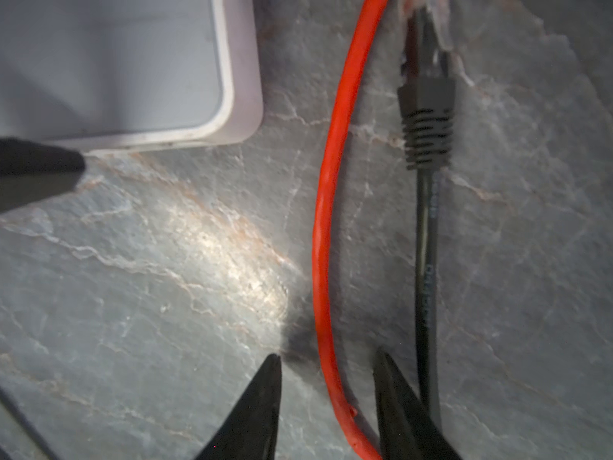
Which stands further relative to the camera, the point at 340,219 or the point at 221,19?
the point at 340,219

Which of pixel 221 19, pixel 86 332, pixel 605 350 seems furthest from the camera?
pixel 86 332

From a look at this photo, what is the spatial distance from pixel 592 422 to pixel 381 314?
0.086m

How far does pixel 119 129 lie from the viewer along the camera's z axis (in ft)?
0.229

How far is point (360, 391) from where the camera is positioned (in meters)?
0.102

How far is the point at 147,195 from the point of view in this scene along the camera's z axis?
9.8 centimetres

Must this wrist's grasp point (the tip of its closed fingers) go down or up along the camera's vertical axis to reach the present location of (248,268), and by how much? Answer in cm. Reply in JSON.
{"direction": "up", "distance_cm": 3.4}

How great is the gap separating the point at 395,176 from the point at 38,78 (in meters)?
0.100

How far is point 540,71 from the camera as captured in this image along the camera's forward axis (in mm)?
67

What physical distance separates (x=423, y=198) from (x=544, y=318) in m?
0.060

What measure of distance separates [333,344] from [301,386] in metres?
0.023

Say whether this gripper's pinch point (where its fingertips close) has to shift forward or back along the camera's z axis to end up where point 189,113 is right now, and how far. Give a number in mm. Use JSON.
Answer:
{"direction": "back", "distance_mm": 30}

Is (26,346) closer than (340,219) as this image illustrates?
No

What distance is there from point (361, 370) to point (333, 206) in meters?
0.061

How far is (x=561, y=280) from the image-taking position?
0.079 meters

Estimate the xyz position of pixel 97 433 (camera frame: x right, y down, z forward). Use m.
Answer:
(-0.097, 0.089, 0.132)

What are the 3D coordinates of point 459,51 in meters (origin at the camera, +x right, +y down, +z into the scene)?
(0.044, -0.048, 0.070)

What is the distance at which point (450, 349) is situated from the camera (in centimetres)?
9.2

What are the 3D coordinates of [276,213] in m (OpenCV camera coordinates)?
(-0.010, -0.005, 0.091)

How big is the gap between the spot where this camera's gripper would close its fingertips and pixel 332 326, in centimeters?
1.4

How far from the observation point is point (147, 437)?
5.01 inches

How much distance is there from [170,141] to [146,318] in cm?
7.5

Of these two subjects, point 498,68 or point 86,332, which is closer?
point 498,68

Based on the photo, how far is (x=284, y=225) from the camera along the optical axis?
3.61 inches

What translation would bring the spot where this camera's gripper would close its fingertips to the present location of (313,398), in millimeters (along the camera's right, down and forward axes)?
(-4, 17, 11)

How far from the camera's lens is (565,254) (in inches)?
3.03

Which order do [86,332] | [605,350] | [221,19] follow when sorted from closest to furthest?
[221,19] → [605,350] → [86,332]
